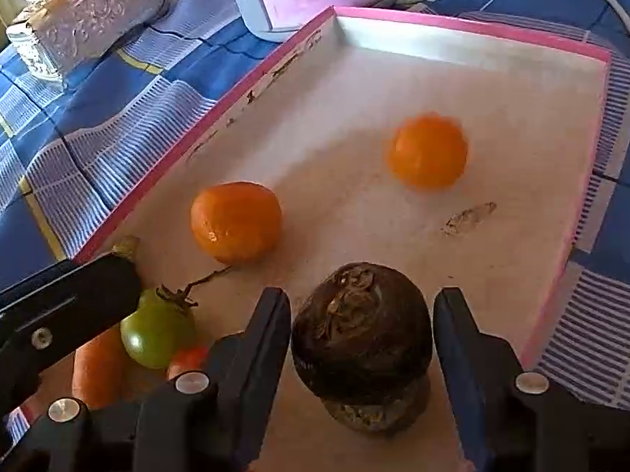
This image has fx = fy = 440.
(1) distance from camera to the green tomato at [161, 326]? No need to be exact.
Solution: 15 centimetres.
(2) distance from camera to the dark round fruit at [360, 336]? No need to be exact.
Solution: 10 centimetres.
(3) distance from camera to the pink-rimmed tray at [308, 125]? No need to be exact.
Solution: 25 centimetres.
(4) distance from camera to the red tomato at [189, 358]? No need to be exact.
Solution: 14 centimetres.
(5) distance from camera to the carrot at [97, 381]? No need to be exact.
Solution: 14 centimetres.
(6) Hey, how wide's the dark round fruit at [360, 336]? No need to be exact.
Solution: 3 centimetres.
